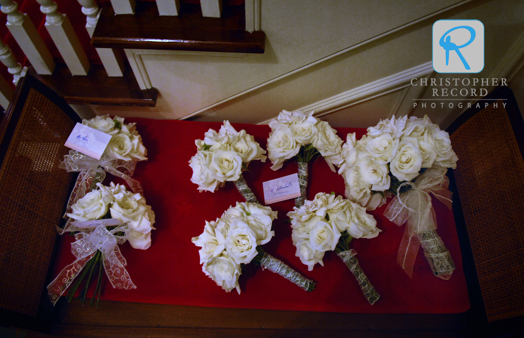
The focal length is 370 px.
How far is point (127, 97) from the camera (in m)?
1.036
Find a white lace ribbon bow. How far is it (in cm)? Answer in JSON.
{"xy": [89, 252], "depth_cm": 87.4}
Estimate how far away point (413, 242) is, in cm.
92.6
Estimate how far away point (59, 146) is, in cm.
97.6
